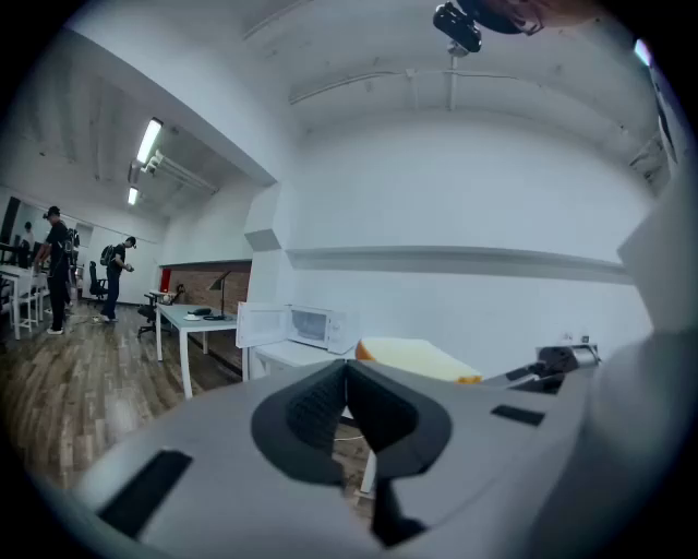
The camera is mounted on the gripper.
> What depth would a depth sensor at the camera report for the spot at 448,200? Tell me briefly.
About 101.9 cm.
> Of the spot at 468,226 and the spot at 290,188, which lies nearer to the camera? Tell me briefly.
The spot at 468,226 sits closer.
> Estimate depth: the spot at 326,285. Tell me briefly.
Close to 141.6 cm.
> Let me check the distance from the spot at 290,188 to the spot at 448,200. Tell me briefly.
Just about 140.9 cm.
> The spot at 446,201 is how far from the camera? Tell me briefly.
Close to 102.2 cm.
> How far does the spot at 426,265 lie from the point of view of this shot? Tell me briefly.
Close to 116.4 cm.
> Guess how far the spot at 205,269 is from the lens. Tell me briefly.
Close to 219.9 cm.
